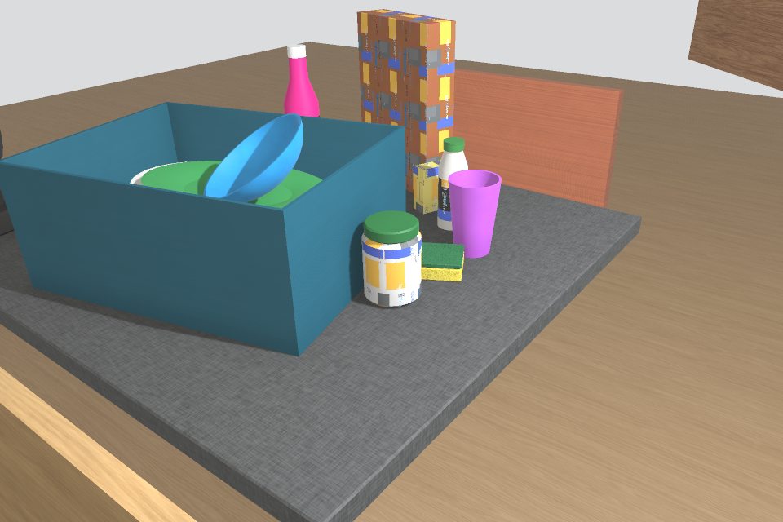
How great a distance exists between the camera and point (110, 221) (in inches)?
28.44

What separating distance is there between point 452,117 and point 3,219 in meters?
0.70

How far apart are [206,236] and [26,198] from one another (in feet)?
0.86

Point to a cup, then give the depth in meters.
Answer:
(474, 209), 0.845 meters

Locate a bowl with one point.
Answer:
(257, 160)

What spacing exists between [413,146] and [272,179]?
392 millimetres

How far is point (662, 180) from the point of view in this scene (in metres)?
3.12

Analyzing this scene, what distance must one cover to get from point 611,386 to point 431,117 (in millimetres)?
1089

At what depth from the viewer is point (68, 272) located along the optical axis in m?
0.80

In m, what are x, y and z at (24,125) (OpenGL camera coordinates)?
(-2.396, 0.888, -4.236)

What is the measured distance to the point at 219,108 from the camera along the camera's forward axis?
96.2 cm

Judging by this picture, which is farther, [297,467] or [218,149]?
[218,149]

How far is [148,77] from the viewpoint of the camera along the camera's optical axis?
5.46 meters

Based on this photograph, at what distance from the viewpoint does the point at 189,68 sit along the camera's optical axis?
5792 millimetres

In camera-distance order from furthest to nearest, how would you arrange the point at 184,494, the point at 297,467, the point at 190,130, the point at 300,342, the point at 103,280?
1. the point at 184,494
2. the point at 190,130
3. the point at 103,280
4. the point at 300,342
5. the point at 297,467

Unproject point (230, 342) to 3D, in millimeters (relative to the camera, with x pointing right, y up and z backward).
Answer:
(-179, -90, -722)

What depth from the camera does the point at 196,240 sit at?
680 mm

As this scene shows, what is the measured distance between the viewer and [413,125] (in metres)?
1.04

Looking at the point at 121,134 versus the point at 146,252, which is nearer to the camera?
the point at 146,252
